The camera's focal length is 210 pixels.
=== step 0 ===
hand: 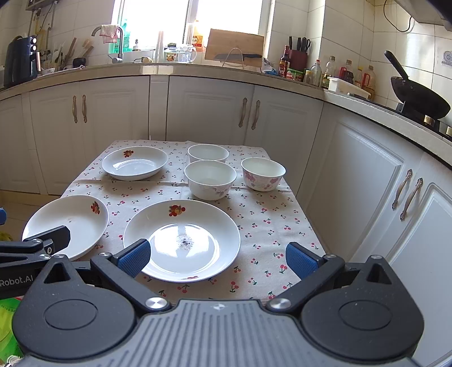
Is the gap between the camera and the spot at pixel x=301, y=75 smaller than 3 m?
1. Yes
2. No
1
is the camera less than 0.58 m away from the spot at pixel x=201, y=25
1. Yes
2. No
2
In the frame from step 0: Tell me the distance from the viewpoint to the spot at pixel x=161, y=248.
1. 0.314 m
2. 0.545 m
1
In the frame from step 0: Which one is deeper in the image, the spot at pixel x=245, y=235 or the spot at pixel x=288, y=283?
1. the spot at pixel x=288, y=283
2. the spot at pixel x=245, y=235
2
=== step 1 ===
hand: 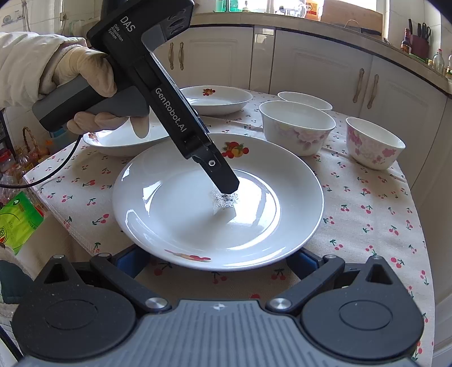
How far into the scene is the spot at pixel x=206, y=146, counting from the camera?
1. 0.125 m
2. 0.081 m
1
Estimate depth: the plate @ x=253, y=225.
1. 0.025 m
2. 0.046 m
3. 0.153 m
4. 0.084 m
3
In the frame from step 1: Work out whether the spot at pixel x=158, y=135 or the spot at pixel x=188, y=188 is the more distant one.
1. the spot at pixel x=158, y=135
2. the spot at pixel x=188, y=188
1
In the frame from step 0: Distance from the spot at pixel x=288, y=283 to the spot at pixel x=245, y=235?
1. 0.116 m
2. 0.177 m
1
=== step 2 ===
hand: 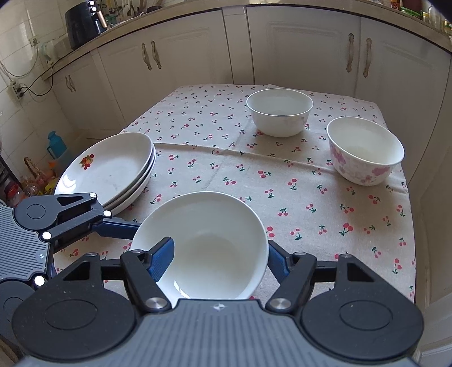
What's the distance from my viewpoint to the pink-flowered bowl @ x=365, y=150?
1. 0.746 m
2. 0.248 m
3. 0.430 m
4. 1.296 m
2
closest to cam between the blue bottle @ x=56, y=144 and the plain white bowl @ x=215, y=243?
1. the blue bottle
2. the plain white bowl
2
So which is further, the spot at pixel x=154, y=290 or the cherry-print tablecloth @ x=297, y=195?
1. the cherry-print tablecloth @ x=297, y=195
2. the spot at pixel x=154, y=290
1
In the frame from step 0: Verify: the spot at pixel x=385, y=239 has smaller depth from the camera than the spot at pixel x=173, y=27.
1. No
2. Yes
2
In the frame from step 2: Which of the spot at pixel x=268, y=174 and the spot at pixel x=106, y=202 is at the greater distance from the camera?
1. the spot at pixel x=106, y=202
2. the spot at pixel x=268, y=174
2
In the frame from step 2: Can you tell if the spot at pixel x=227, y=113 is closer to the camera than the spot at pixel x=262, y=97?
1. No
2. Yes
1
